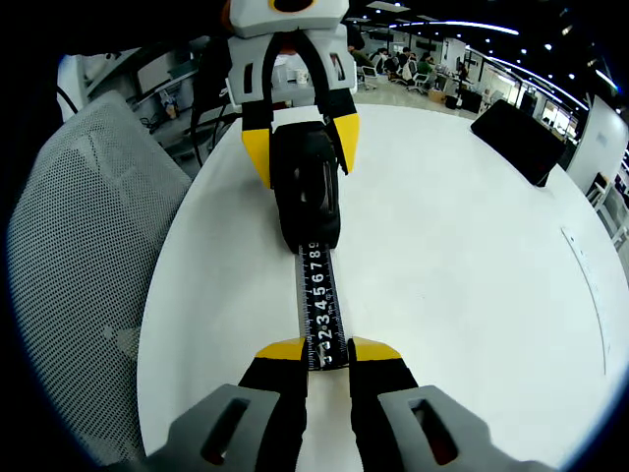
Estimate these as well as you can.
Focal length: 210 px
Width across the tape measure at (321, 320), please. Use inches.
Probably around 0.9 in.

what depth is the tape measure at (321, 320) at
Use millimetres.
Roughly 123 mm from the viewpoint.

